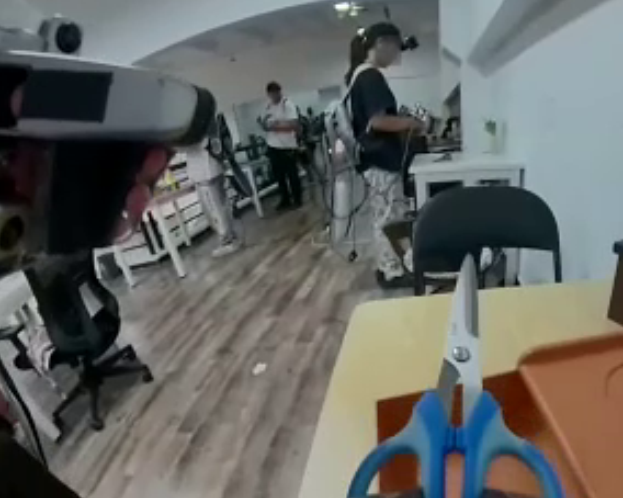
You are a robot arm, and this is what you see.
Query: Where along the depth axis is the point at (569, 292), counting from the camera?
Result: About 1.3 ft
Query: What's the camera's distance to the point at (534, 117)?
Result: About 4.6 ft
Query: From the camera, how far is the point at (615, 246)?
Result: About 1.0 ft
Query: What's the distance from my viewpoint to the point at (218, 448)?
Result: About 4.5 ft
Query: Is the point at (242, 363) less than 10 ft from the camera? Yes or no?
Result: Yes
